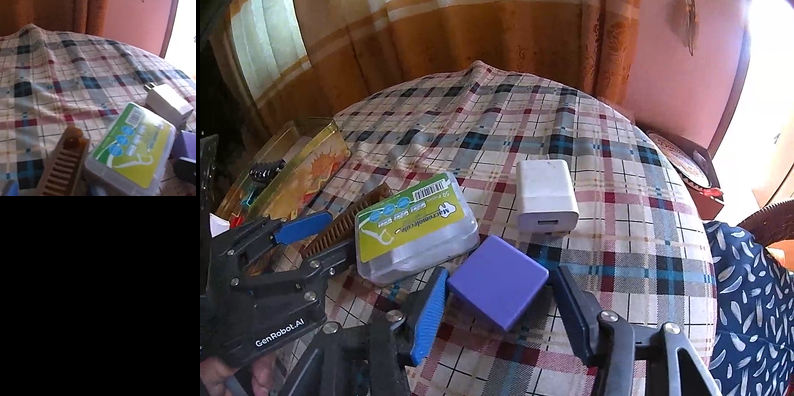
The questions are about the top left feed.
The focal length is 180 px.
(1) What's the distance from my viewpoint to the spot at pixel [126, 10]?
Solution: 76.6 cm
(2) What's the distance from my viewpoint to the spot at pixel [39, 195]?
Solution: 9.5 cm
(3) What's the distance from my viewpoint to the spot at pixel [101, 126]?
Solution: 16.9 cm
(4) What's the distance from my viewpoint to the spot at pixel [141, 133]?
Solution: 13.6 cm
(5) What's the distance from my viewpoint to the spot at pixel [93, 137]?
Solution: 15.8 cm
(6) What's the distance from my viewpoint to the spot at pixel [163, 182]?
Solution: 13.3 cm
